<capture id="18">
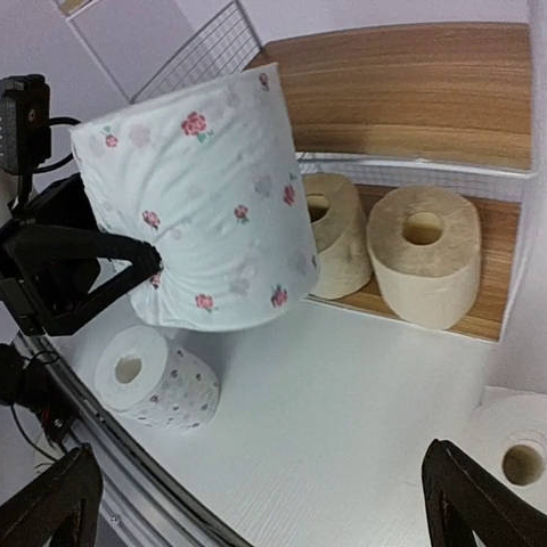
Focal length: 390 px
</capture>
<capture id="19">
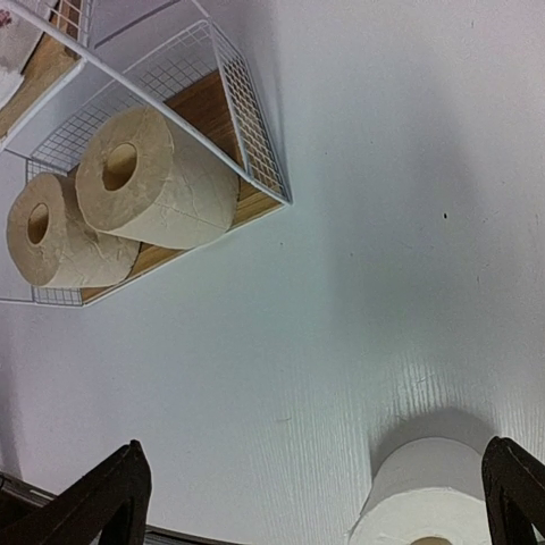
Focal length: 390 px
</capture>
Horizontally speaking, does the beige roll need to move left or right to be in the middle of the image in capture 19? right
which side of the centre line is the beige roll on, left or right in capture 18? right
